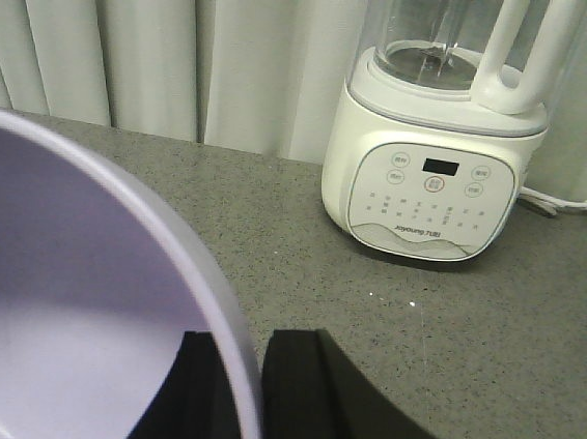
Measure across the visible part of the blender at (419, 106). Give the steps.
Real size ≈ 19.2 cm
Opposite edges: (345, 83), (540, 143)
Size in pixels = sqrt((540 - 345)^2 + (143 - 83)^2) = 204 px
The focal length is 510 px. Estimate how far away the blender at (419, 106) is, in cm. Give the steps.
Depth = focal length * real size / size in pixels = 510 * 19.2 / 204 = 48.0 cm
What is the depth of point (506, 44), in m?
0.475
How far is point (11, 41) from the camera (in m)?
0.707
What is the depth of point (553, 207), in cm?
66.0
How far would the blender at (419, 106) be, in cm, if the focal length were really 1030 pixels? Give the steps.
Depth = focal length * real size / size in pixels = 1030 * 19.2 / 204 = 96.9 cm
